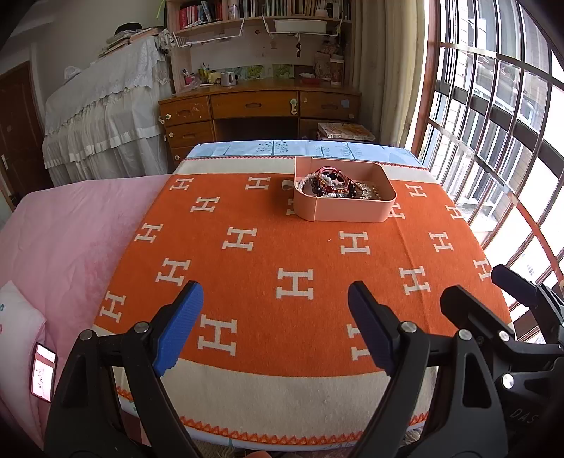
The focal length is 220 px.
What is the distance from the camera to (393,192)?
12.86 inches

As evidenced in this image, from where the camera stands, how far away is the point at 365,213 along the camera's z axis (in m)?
0.327

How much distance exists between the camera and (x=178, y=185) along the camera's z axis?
0.437 metres

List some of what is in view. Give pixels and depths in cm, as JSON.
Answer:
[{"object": "pink tray", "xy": [349, 210], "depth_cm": 32.5}]

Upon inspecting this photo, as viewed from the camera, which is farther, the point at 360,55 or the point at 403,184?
the point at 360,55

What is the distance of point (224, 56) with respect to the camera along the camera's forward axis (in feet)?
4.111

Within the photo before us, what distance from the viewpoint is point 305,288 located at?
260 mm

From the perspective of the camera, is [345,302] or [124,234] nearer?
[345,302]

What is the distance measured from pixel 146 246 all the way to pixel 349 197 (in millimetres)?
354

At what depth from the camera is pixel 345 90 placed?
99.9 cm

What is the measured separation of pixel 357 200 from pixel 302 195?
8.4 centimetres

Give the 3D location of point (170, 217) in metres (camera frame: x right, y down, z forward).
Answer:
(-0.194, -0.006, 0.362)

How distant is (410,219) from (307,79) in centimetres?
118.1

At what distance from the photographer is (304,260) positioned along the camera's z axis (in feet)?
0.956

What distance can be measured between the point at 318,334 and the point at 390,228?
0.216 metres

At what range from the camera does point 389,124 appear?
2.319ft

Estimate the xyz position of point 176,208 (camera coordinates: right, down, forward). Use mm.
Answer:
(-191, -25, 383)

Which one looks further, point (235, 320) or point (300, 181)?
point (300, 181)
